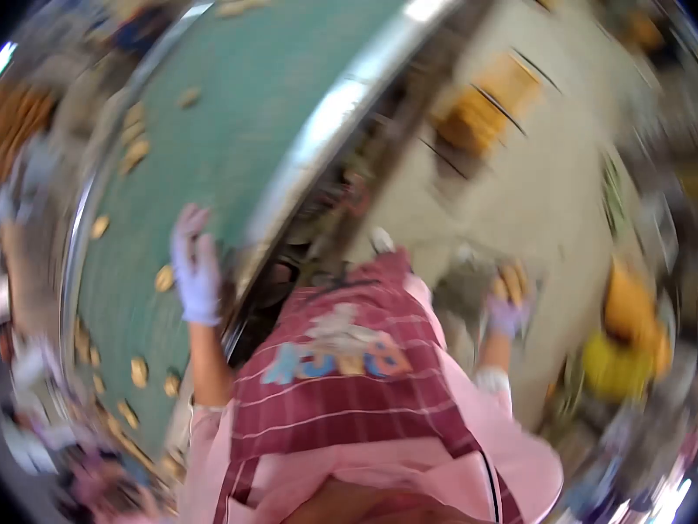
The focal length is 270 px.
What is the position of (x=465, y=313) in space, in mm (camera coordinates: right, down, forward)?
(441, 196, 947)

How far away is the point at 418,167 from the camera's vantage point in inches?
54.09

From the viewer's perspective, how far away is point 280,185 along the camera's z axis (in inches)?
16.80

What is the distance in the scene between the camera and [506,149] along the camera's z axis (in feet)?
4.447

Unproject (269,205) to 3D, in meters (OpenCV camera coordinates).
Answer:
(-0.132, -0.095, 0.432)

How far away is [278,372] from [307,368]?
0.105 feet

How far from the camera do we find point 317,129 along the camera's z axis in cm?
40.0

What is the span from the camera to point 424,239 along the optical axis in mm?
1395

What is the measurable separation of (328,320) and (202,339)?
0.178 m

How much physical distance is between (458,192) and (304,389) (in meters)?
1.402

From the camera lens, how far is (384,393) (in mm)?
206

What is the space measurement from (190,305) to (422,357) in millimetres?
295

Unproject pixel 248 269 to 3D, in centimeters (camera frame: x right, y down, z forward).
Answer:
(-16.2, 1.2, 41.3)

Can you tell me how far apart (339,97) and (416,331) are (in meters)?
0.373

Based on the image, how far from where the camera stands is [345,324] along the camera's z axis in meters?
0.314

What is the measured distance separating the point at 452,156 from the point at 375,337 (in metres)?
1.293

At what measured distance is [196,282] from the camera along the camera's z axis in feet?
1.014

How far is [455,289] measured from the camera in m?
1.103
